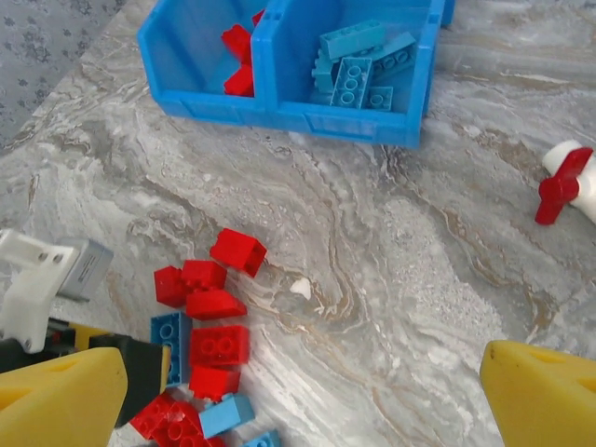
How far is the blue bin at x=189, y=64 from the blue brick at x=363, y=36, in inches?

Looks like 8.6 inches.

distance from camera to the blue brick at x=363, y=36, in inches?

15.0 inches or so.

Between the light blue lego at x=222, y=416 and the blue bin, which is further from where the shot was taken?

the blue bin

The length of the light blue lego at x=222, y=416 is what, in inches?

Probably 1.6 inches.

